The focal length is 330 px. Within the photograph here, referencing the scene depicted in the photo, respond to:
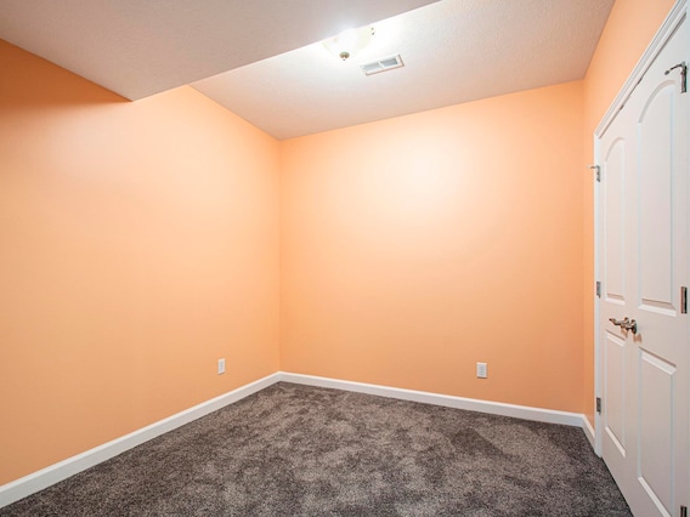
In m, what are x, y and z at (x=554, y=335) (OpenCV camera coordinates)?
(1.69, 0.62, 2.72)

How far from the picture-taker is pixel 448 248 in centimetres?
306

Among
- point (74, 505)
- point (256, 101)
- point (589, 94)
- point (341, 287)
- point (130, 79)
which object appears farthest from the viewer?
point (341, 287)

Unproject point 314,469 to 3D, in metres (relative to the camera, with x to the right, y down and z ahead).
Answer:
(-0.19, 1.30, 2.04)

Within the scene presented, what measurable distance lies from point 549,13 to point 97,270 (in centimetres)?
318

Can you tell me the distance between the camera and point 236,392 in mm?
3125

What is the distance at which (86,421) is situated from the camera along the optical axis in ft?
6.63

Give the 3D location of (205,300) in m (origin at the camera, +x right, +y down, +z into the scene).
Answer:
(-1.23, 0.37, 2.89)

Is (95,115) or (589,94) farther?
(589,94)

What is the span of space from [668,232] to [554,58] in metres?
1.70

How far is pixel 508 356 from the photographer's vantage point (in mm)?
2853

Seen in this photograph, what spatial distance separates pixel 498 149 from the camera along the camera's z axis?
290cm

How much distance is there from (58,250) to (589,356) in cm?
359

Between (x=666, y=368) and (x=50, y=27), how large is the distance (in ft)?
10.3

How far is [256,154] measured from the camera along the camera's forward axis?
353 centimetres

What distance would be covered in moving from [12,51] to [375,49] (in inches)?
82.0

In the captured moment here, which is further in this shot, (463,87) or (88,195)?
(463,87)

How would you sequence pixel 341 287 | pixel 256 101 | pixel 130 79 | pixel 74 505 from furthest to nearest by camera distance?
pixel 341 287
pixel 256 101
pixel 130 79
pixel 74 505

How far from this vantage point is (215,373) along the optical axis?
2950 mm

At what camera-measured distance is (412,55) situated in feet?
7.67

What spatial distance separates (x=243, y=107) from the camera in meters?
3.07

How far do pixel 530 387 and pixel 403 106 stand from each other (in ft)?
8.80
